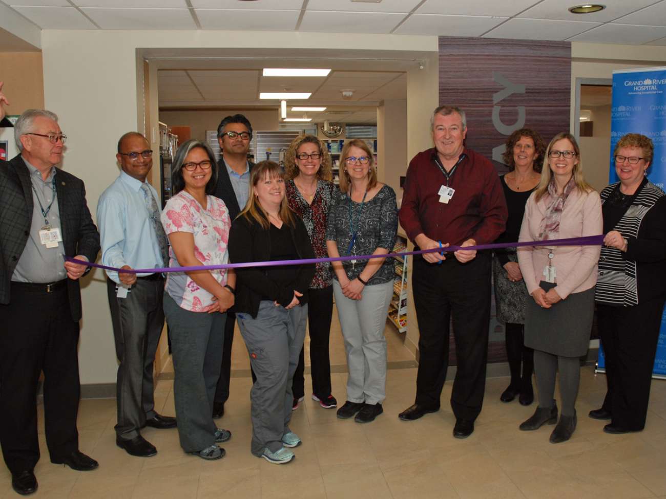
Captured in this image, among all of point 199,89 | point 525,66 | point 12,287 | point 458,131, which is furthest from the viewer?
point 199,89

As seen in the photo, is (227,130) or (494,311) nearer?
(227,130)

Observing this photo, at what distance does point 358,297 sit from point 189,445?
1.27 meters

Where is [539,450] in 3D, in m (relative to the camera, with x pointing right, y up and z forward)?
(1.16, -1.13, 3.27)

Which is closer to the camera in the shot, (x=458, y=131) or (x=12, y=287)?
(x=12, y=287)

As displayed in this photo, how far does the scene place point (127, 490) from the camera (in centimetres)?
291

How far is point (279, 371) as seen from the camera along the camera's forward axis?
3049 mm

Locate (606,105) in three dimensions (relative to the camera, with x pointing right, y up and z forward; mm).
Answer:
(4540, 2395, 9648)

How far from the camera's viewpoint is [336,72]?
675cm

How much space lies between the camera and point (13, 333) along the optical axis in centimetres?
282

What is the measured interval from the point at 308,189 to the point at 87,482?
203 cm

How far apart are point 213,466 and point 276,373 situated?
638mm

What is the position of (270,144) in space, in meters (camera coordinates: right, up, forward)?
(-1.08, 1.82, 10.02)

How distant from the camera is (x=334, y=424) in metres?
3.68

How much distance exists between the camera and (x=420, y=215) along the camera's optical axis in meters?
3.53

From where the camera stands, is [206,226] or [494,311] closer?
[206,226]

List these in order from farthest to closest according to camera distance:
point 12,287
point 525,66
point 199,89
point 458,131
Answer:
point 199,89 → point 525,66 → point 458,131 → point 12,287

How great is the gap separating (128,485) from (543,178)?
9.20 ft

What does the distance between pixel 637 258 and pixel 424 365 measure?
139 cm

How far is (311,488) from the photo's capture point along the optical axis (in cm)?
291

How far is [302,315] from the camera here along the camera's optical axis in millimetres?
3199

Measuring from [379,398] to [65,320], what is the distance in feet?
6.31

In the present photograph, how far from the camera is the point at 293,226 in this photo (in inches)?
124
